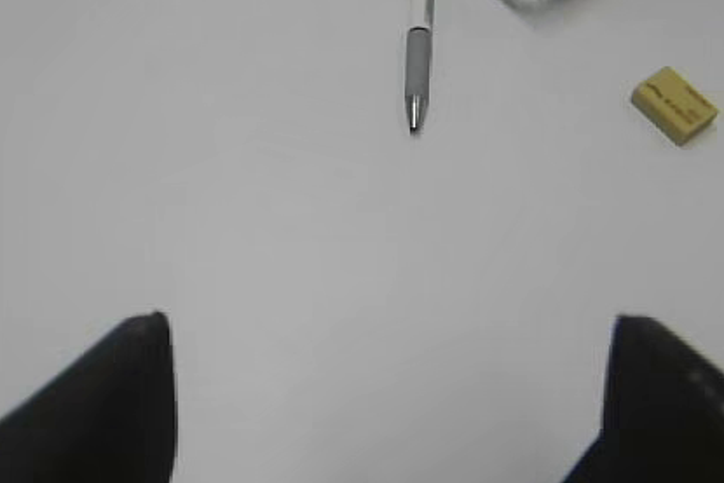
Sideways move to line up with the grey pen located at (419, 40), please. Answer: 2.0 centimetres to the right.
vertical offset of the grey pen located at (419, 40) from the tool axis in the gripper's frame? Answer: 2.8 centimetres down.
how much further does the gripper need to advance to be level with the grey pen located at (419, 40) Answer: 30.2 centimetres.
